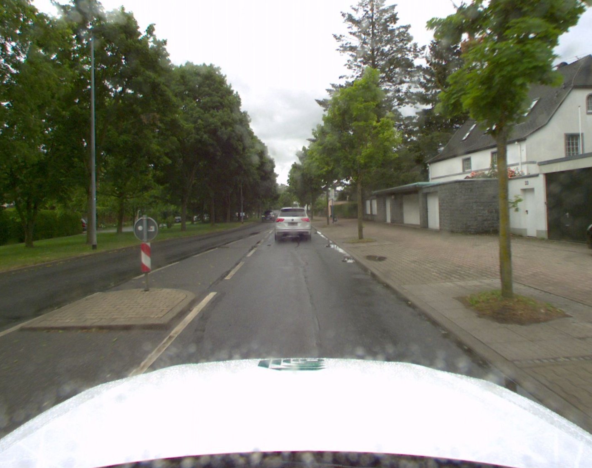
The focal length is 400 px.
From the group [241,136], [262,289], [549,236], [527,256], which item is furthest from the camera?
[241,136]

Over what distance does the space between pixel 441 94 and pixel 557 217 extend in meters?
11.3

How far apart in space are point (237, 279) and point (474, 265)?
5430 millimetres

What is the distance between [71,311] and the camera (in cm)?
585

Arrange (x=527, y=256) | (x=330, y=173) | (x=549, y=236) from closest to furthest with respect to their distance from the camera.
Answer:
(x=527, y=256) → (x=549, y=236) → (x=330, y=173)

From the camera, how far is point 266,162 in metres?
51.7

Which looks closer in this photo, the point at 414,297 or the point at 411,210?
the point at 414,297

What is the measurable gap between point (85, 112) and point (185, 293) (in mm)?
11618

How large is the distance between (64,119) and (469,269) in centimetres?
2059

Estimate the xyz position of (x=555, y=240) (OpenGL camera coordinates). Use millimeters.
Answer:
(9182, -205, -14610)

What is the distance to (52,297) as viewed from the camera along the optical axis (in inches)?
285

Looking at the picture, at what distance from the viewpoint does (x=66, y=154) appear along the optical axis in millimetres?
19329

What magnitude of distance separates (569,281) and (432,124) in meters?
42.9

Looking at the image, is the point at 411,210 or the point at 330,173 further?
the point at 330,173

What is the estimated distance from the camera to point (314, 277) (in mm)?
9054

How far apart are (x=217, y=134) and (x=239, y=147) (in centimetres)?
237

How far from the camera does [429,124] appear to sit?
4625cm

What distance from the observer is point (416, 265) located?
403 inches

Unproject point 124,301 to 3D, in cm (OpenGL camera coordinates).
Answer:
(-271, -104, -640)

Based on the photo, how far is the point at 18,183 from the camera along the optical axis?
22286 mm

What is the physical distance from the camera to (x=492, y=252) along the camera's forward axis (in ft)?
37.4

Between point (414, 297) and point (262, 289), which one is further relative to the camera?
point (262, 289)

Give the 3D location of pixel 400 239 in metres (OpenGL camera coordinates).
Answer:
(4.31, -0.21, -16.86)
